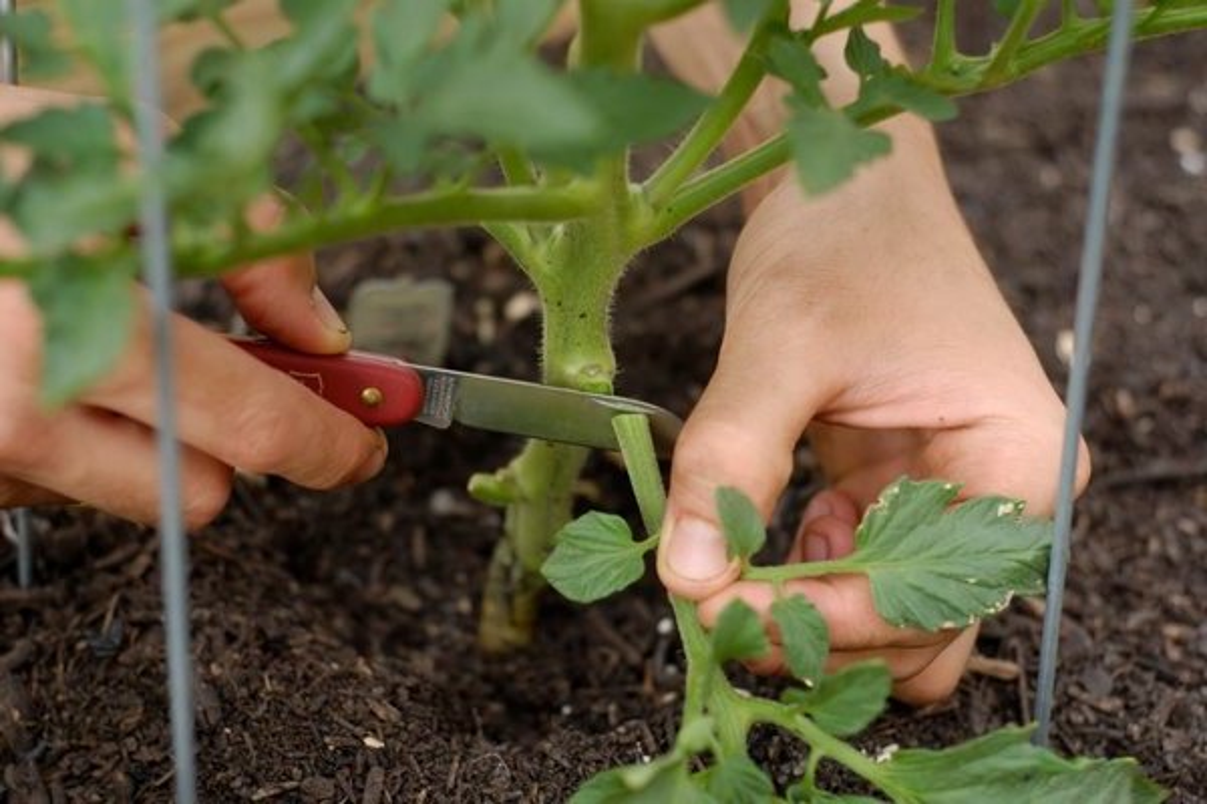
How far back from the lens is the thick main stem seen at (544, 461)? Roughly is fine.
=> About 0.79 metres from the camera.
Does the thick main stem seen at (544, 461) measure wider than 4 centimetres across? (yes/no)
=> No.
